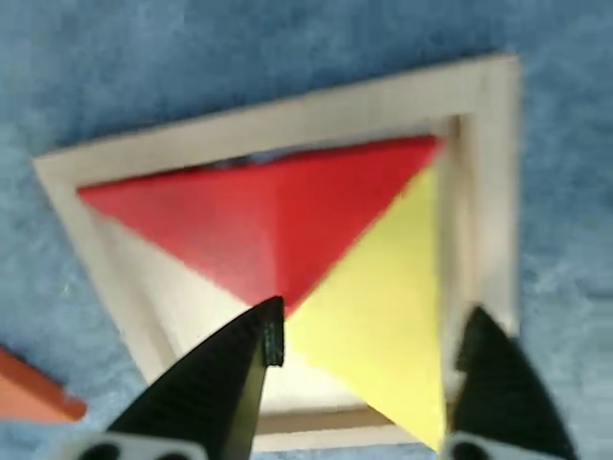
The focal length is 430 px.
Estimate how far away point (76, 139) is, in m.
0.120
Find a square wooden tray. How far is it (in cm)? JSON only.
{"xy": [463, 101], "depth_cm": 9.6}
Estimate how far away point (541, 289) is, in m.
0.127
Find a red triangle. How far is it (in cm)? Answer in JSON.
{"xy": [262, 229], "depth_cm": 11.6}
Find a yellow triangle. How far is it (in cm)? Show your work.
Position in the image: (365, 328)
Edges: (293, 315), (437, 308)
Size in the image = sqrt((437 - 293)^2 + (315 - 308)^2) = 144 px
True size ≈ 4.2 cm
Depth = focal length * true size / size in the image = 430 * 4.2 / 144 = 12.5 cm
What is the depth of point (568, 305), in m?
0.128
